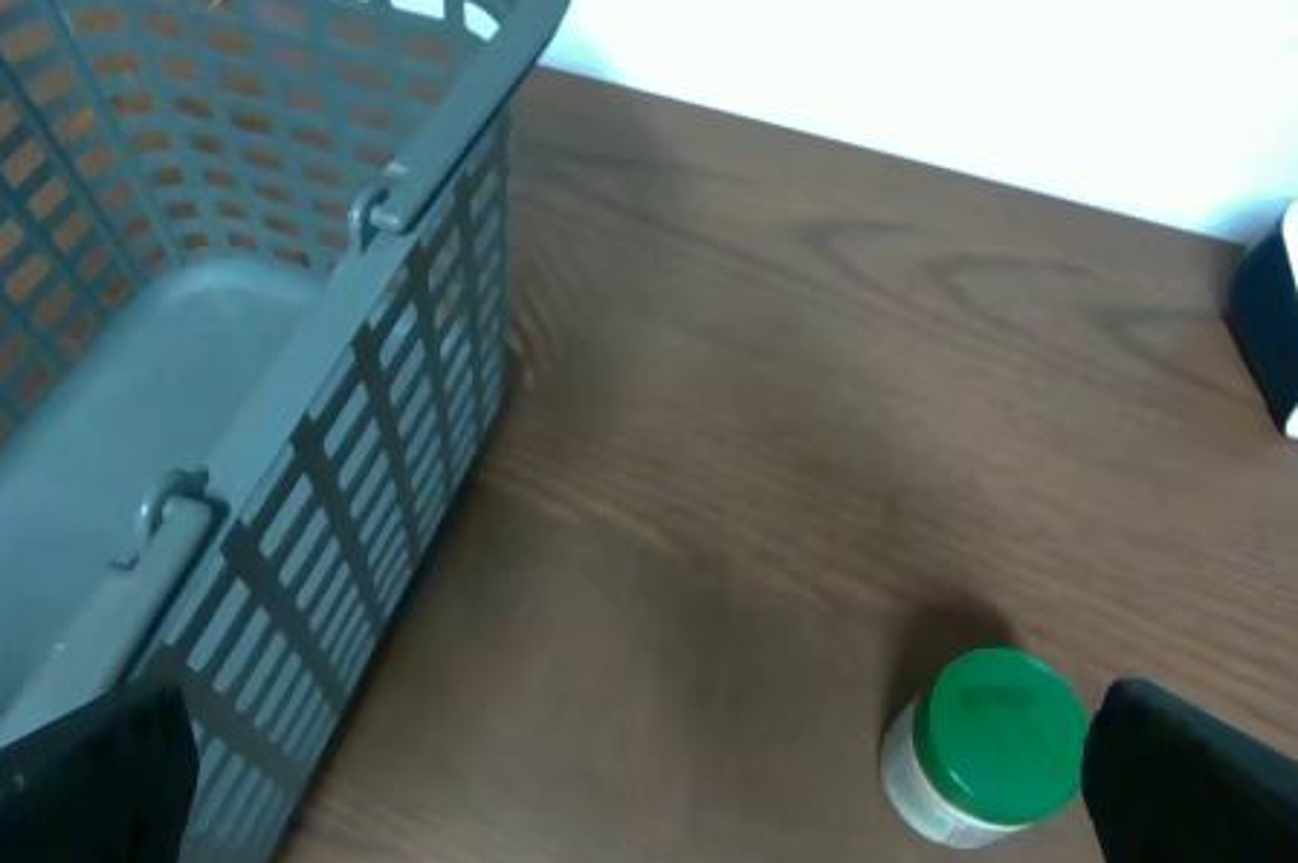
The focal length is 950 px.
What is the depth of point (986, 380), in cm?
57.0
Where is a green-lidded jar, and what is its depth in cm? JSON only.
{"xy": [983, 742], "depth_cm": 37.2}
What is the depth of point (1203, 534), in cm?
51.6
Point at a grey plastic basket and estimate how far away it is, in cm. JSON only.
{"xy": [108, 166], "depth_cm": 48.6}
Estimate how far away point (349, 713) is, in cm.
45.5
